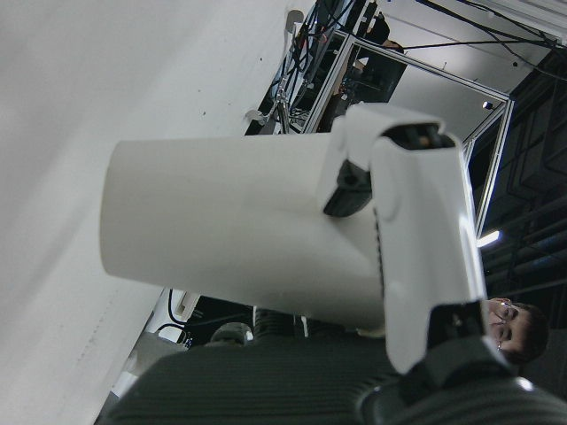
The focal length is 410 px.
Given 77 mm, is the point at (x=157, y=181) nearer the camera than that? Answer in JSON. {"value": false}
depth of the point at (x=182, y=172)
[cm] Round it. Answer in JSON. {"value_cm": 15}
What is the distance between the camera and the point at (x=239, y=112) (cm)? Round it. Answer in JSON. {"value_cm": 51}
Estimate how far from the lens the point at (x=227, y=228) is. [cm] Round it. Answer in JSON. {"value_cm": 14}
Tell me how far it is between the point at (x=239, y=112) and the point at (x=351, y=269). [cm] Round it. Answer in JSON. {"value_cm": 41}
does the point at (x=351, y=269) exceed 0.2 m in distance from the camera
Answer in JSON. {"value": false}
